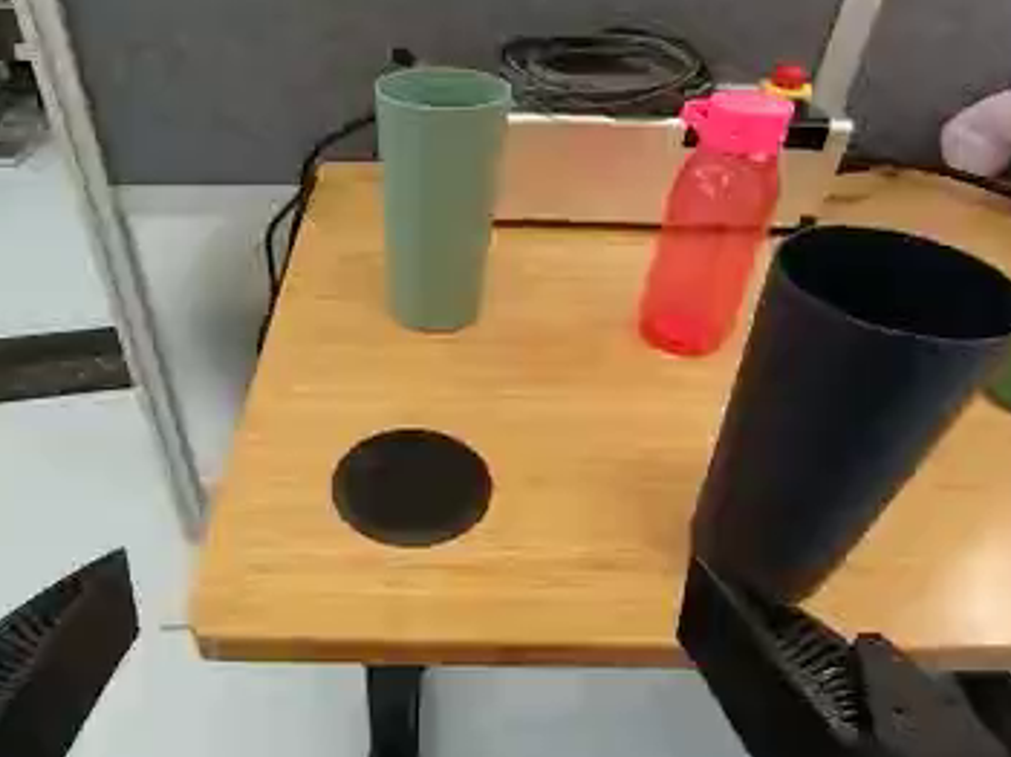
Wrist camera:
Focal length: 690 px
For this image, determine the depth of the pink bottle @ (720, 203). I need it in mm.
429 millimeters

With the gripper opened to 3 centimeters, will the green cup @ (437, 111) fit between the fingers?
No

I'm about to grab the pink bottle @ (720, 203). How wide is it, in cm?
6.2 centimeters

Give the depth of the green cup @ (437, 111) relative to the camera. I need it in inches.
15.9 inches

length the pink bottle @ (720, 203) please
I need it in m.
0.171 meters

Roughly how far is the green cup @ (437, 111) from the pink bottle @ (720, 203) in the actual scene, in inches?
7.3 inches

